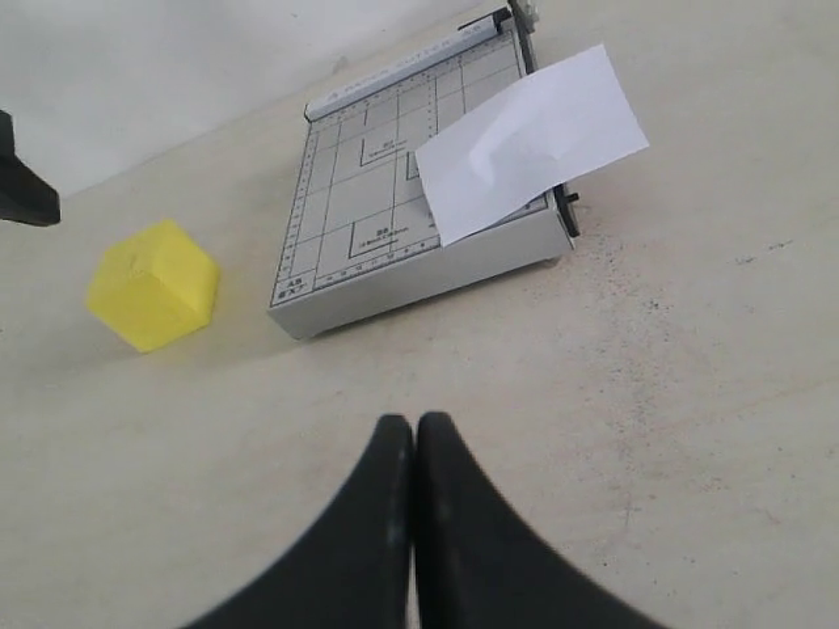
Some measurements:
Measured in 3D, the distance from the paper at x=560, y=123 to the yellow cube at x=155, y=281 is 0.281 m.
The real-world width of the yellow cube is close to 0.088 m.
Between the paper and the yellow cube, the nearer to the camera turns out to be the paper.
